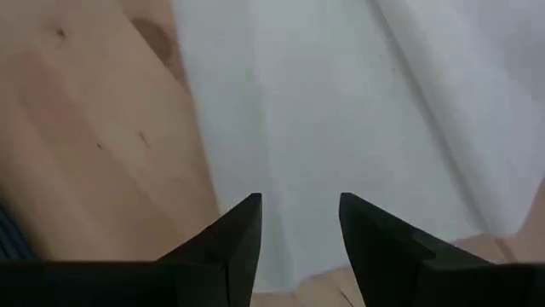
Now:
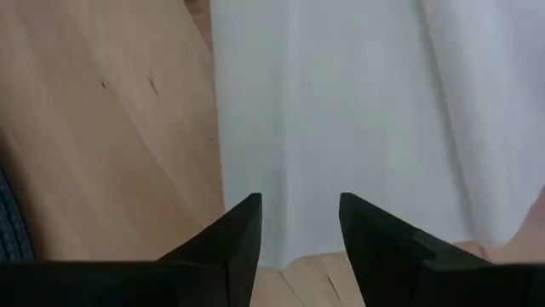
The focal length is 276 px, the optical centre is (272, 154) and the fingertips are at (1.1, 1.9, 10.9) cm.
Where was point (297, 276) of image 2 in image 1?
[309, 295]
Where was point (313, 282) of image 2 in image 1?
[327, 298]
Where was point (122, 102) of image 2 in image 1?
[118, 159]
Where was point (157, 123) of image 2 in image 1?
[152, 171]
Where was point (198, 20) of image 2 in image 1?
[174, 69]
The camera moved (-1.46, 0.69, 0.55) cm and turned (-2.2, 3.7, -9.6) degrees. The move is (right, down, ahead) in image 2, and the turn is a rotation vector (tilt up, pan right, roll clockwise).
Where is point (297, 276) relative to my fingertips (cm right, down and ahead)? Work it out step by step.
In image 1: (309, 295)
Lens distortion: small
Without the rotation = (309, 295) rotated by (2.2, -3.7, 9.6) degrees = (268, 284)
Disparity in x = 268 − 297 = -29 px
Pixels from centre = 268 − 272 = -4 px
Depth = (focal length × move right − pixels from centre × move ahead) / disparity = (276 × (-1.46) − (-4) × 0.55) / (-29) = (-402.96 − (-2.2)) / (-29) = -400.76 / (-29) = 13.8 cm
Right of the camera = (x − centre x) × depth / focal length = (297 − 272) × 13.8 / 276 = 1.2 cm
Down from the camera = (y − centre y) × depth / focal length = (276 − 154) × 13.8 / 276 = 6.1 cm
Offset = (right, down, depth) − fingertips = (1.2, 6.1, 13.8) − (1.1, 1.9, 10.9) = (0.1, 4.2, 2.9) cm
Is that point where the fingertips would close? no
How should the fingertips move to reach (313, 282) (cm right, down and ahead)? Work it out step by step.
In image 1: (327, 298)
Lens distortion: small
Without the rotation = (327, 298) rotated by (2.2, -3.7, 9.6) degrees = (285, 289)
Disparity in x = 285 − 313 = -28 px
Pixels from centre = 285 − 272 = 13 px
Depth = (focal length × move right − pixels from centre × move ahead) / disparity = (276 × (-1.46) − 13 × 0.55) / (-28) = (-402.96 − 7.15) / (-28) = -410.11 / (-28) = 14.6 cm
Right of the camera = (x − centre x) × depth / focal length = (313 − 272) × 14.6 / 276 = 2.2 cm
Down from the camera = (y − centre y) × depth / focal length = (282 − 154) × 14.6 / 276 = 6.8 cm
Offset = (right, down, depth) − fingertips = (2.2, 6.8, 14.6) − (1.1, 1.9, 10.9) = (1.1, 4.9, 3.7) cm
Is that point where the fingertips would close? no
